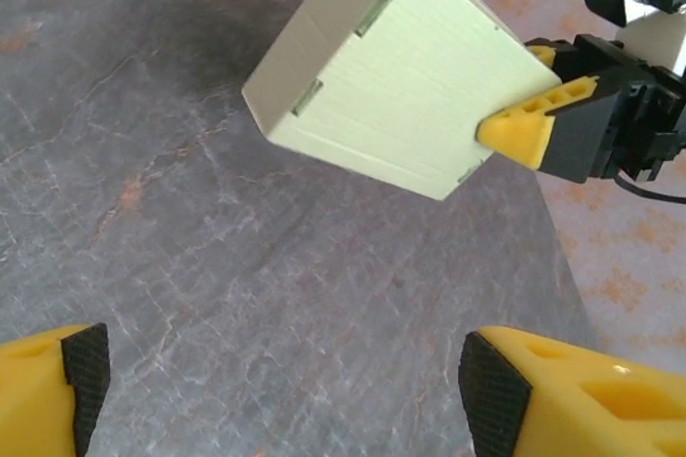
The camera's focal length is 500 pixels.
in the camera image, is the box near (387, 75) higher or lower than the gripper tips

The box near (387, 75) is higher in the camera image.

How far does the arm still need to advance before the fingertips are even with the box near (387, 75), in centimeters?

The along-axis distance from the fingertips to the box near (387, 75) works out to 15.5 centimeters.

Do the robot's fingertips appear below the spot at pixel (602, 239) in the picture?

Yes.

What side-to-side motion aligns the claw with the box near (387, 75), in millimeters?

The horizontal offset in the image from the tool tip to the box near (387, 75) is 46 millimeters right.

